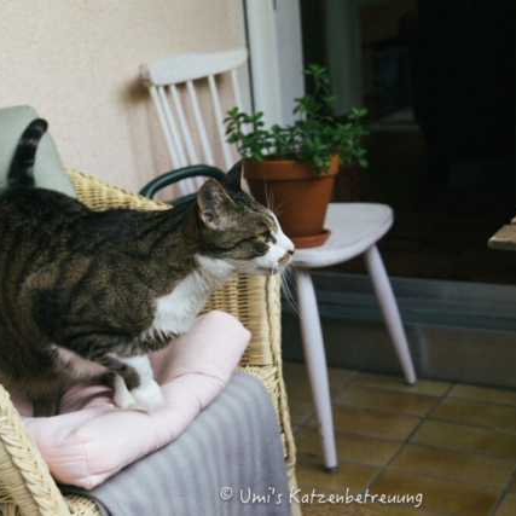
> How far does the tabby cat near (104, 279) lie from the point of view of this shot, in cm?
About 162 cm from the camera.
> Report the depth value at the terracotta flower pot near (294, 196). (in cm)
About 208 cm from the camera.
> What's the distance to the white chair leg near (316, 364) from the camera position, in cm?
It's roughly 212 cm from the lens.
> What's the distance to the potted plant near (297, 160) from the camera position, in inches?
82 in or so.
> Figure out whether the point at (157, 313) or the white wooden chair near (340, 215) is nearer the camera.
That's the point at (157, 313).
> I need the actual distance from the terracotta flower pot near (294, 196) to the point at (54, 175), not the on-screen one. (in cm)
Best guess: 45 cm.
